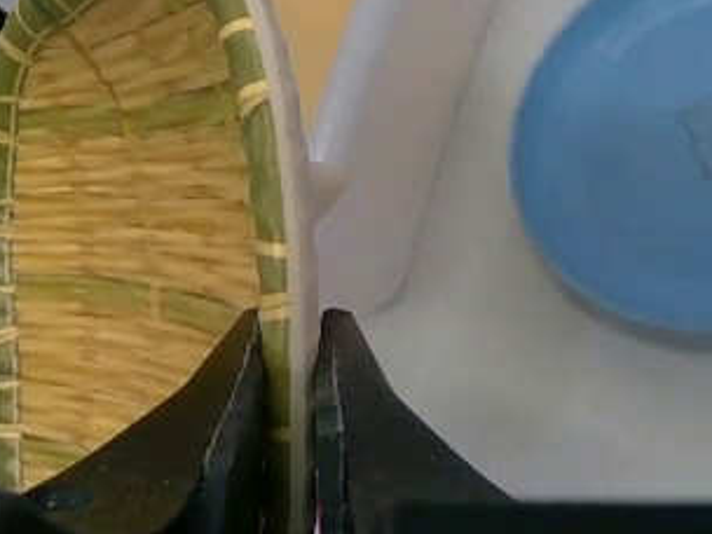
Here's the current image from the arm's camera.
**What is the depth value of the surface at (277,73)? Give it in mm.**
Its depth is about 123 mm.

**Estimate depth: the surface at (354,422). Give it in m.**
0.096 m or so.

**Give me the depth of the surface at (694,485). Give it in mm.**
Its depth is about 374 mm.

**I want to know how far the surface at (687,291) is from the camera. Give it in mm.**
Roughly 397 mm from the viewpoint.

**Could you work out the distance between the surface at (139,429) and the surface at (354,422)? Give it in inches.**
I get 0.9 in.

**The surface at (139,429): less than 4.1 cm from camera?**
No.

